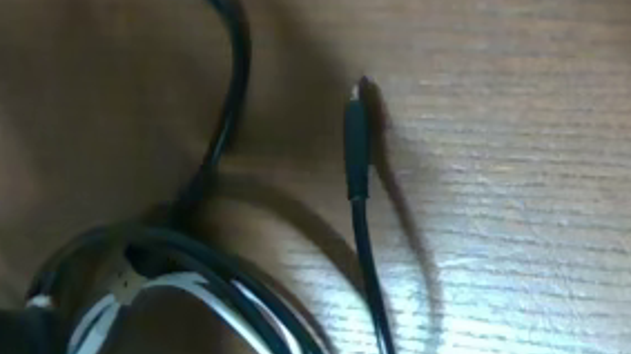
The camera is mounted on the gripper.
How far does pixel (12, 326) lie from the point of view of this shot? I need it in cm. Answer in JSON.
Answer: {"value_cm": 15.5}
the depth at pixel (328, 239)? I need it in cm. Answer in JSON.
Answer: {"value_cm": 23.9}
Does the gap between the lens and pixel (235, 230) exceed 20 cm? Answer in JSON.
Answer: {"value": true}
